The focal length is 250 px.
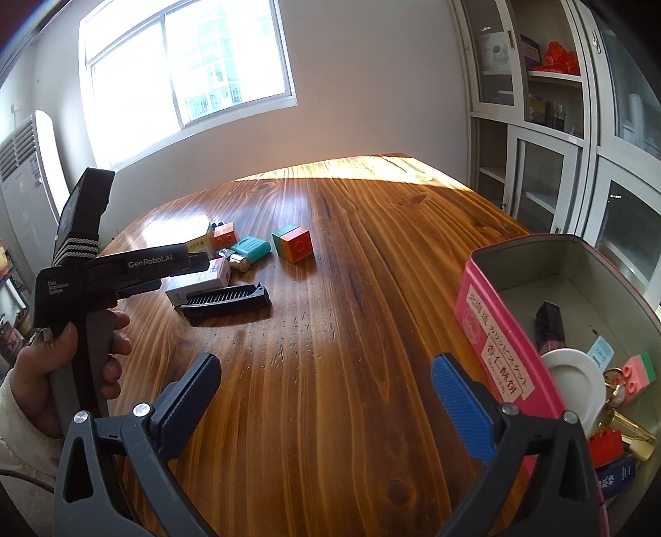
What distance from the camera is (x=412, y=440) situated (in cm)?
12.9

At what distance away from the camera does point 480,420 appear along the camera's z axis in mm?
62

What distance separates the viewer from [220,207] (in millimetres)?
545

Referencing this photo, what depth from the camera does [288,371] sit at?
0.186 metres

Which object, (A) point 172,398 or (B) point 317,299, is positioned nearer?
(A) point 172,398

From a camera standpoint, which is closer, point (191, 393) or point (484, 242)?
point (191, 393)

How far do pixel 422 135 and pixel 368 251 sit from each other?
4.069 feet

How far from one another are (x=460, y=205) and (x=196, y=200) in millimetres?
690

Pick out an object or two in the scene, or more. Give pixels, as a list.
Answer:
- red brick (605, 444)
- window (186, 70)
- pink-green block (638, 374)
- white dish (574, 382)
- navy box (618, 475)
- small blue packet (601, 351)

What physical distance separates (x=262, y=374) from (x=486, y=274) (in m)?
0.204

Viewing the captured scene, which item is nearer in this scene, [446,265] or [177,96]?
[446,265]

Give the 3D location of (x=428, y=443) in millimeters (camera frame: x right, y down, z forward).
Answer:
(64, 99, 125)

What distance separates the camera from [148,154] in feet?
3.602

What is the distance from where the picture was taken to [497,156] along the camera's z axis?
1156 millimetres

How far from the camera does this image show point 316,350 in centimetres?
19.9

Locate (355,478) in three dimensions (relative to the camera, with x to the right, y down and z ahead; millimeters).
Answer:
(18, 115, 117)

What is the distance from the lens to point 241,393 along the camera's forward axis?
0.574 ft

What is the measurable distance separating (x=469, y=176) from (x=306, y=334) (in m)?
1.556
